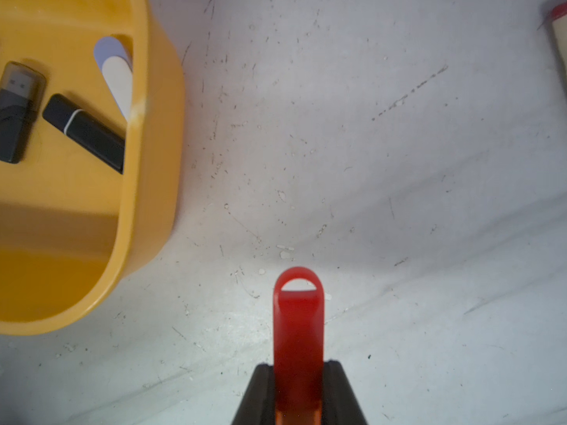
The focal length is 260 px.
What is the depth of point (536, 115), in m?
0.163
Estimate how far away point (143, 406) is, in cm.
18.2
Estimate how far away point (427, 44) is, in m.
0.160
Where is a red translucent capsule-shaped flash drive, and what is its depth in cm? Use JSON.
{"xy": [298, 365], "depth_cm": 7.9}
